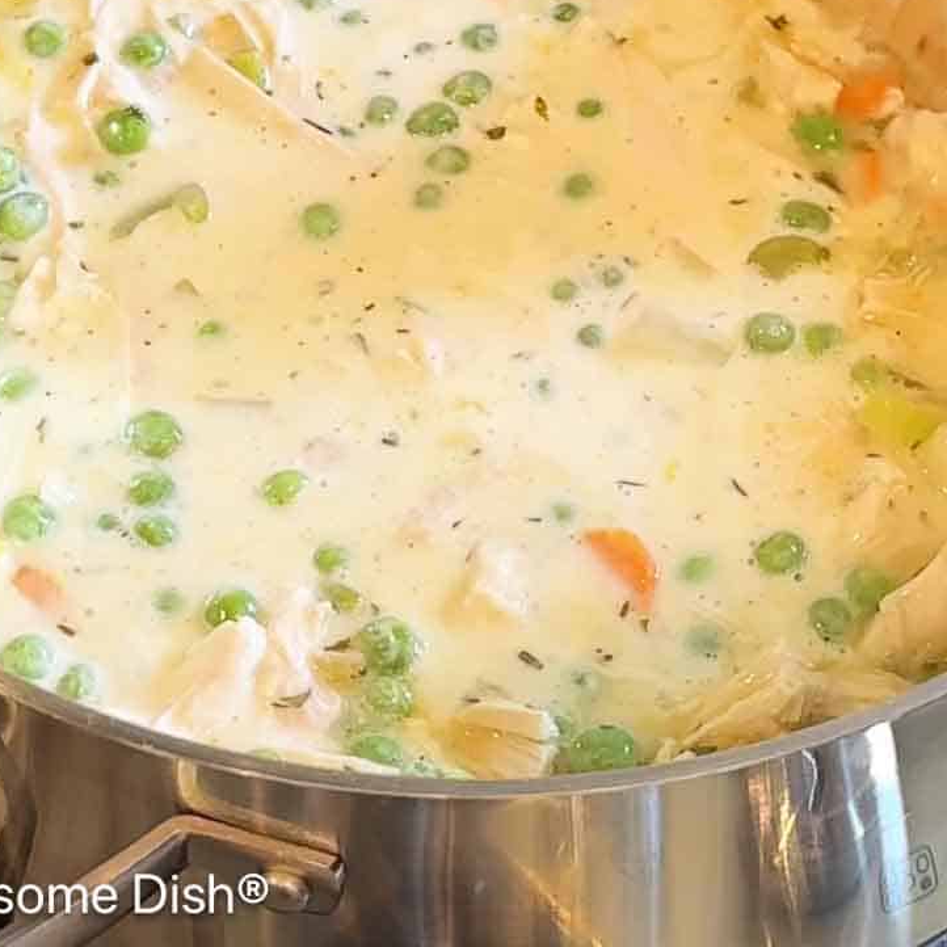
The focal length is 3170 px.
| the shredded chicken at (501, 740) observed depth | 21 inches. |
